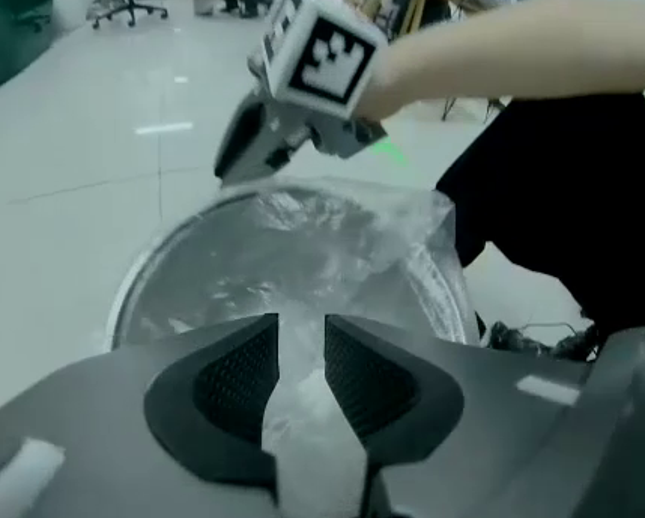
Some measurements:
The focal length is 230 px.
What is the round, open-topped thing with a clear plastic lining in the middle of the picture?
It looks like a trash bin with a plastic liner.
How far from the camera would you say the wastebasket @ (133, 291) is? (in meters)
~0.119 m
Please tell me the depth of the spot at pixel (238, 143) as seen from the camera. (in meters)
~0.212 m
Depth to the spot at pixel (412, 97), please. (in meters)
~0.170 m
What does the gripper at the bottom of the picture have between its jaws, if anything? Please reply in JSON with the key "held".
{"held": "clear plastic bag or film"}
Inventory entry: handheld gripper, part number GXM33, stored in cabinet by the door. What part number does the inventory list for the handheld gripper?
GXM33
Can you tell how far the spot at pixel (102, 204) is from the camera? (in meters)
~0.377 m
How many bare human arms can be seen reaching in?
Just one arm
